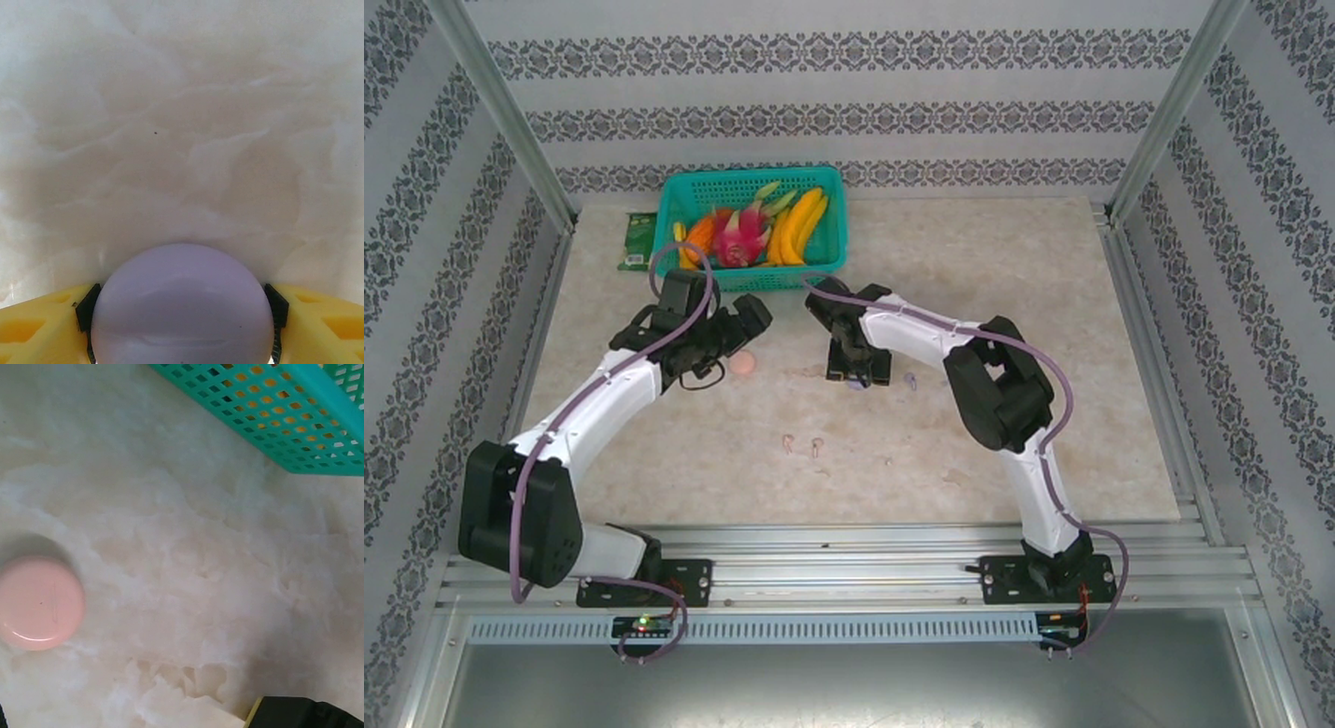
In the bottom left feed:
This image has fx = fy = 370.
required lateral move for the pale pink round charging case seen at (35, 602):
Left.
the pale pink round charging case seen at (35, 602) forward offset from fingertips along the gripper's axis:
0.093 meters.
